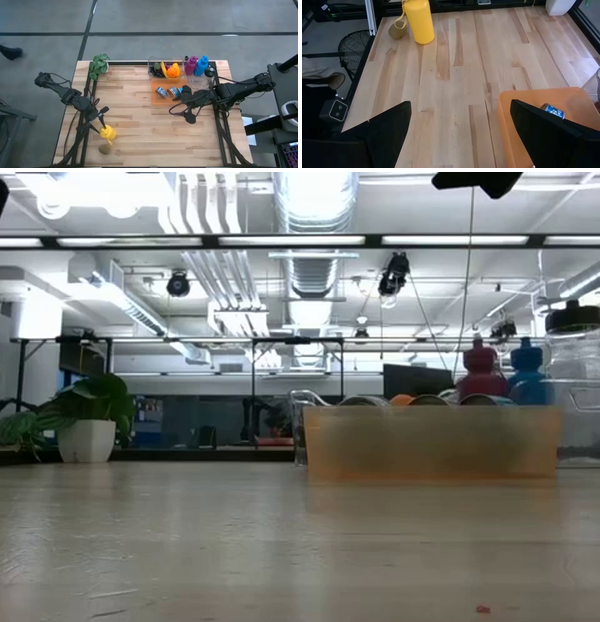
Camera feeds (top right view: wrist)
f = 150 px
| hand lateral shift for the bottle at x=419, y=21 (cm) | left: 10 |
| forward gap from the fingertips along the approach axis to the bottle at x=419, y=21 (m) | 0.39 |
